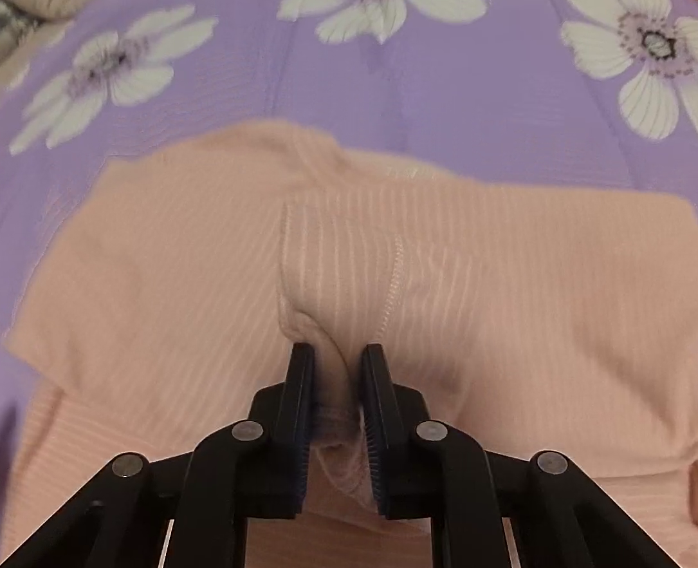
**Camera distance of the pink striped shirt at pixel (498,277)? Use cm. Answer in JSON.**
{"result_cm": 16.8}

**The spot at (500,157) — depth? Use cm. Answer in JSON.**
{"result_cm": 22.5}

**At what distance from the camera does the spot at (213,345) appear? Use cm. Answer in JSON.**
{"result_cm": 17.3}

